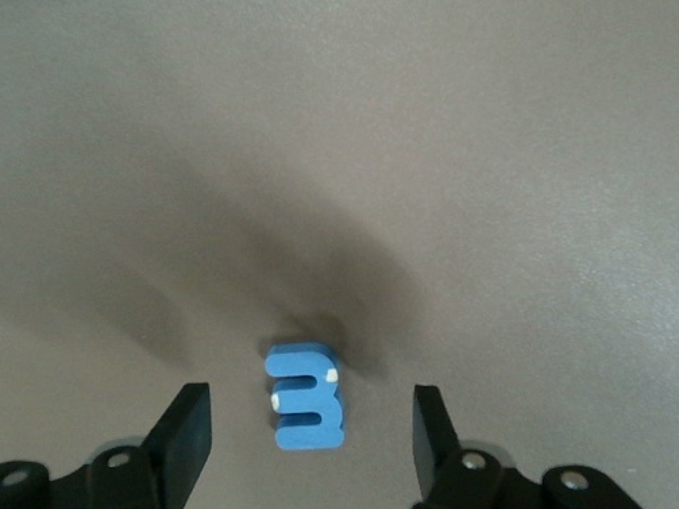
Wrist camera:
The longest side of the small blue letter at (x=304, y=398) is approximately 3.7 cm.
A grasp on the small blue letter at (x=304, y=398) requires a jaw opening of about 2.4 cm.
